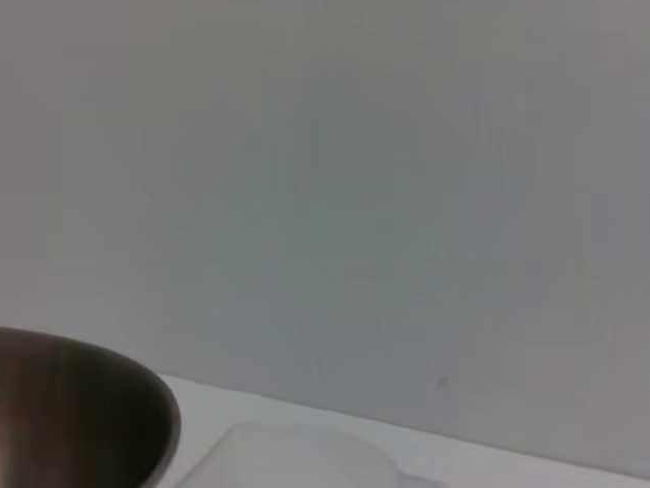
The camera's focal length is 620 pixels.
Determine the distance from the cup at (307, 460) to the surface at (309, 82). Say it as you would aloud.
Twenty-three centimetres.

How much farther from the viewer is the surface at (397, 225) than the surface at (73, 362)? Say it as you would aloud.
Fourteen centimetres.

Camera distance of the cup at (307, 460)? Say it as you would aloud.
Thirty-seven centimetres.

